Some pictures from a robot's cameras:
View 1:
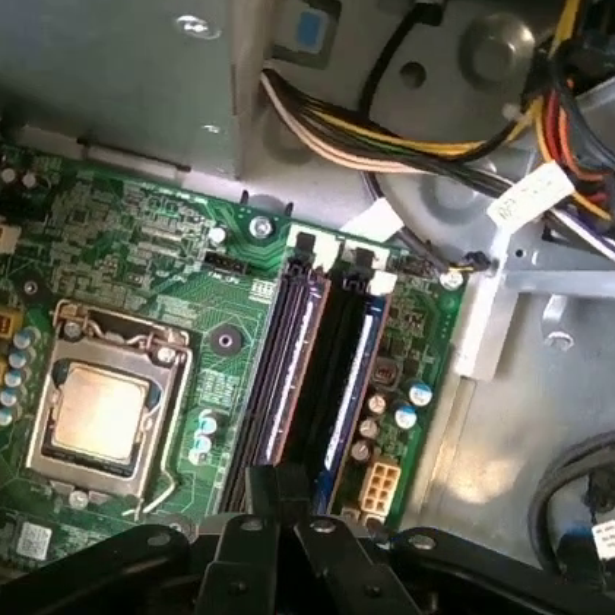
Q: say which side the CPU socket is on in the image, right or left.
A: Left.
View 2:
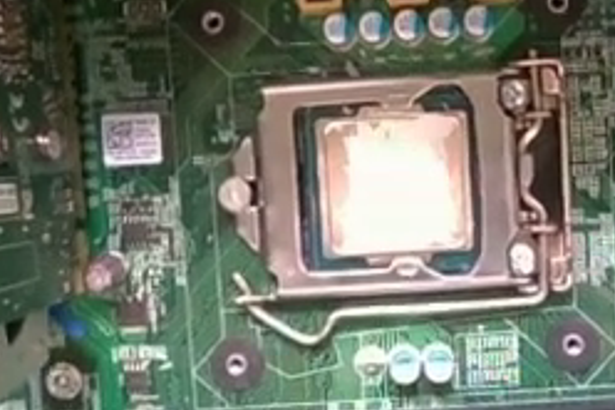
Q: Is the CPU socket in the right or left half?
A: Right.
